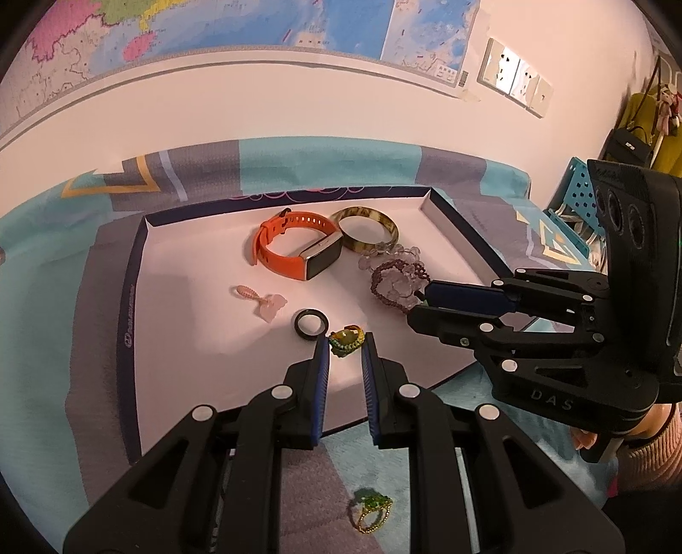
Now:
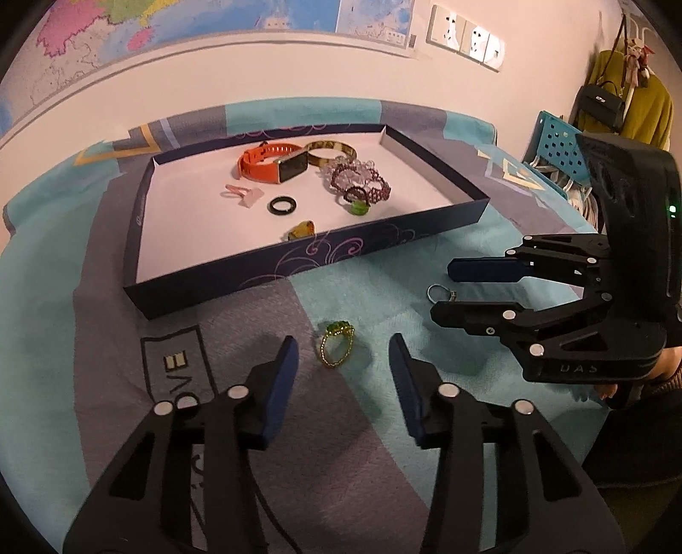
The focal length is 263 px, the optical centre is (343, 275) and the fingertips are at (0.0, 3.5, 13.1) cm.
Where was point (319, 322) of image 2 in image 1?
[356, 490]
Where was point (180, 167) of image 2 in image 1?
[180, 232]
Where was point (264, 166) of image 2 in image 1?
[287, 259]
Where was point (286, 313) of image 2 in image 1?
[320, 480]
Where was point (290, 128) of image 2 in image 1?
[320, 189]
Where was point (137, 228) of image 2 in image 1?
[126, 352]
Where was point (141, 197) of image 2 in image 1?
[130, 288]
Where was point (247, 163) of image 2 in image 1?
[266, 248]
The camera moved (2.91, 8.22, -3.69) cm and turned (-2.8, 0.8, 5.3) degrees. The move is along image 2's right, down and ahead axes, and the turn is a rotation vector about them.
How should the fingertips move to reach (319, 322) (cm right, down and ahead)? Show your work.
Same point in image 1: (356, 490)
Lens distortion: too large to triangulate
Depth ≈ 14.8 cm
Right of the camera = (x - centre x) * depth / focal length = (319 - 343) * 14.8 / 263 = -1.4 cm
Down from the camera = (y - centre y) * depth / focal length = (322 - 275) * 14.8 / 263 = 2.6 cm
Offset = (right, down, depth) - fingertips = (-1.4, 2.6, 14.8) - (0.0, 3.5, 13.1) = (-1.4, -0.9, 1.7) cm
Between the fingers? no
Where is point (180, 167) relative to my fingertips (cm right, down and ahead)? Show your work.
Same point in image 1: (180, 232)
Lens distortion: too large to triangulate
Depth ≈ 22.4 cm
Right of the camera ≈ -17.4 cm
Down from the camera ≈ -11.5 cm
Offset = (right, down, depth) - fingertips = (-17.4, -11.5, 22.4) - (0.0, 3.5, 13.1) = (-17.4, -15.0, 9.3) cm
Between the fingers? no
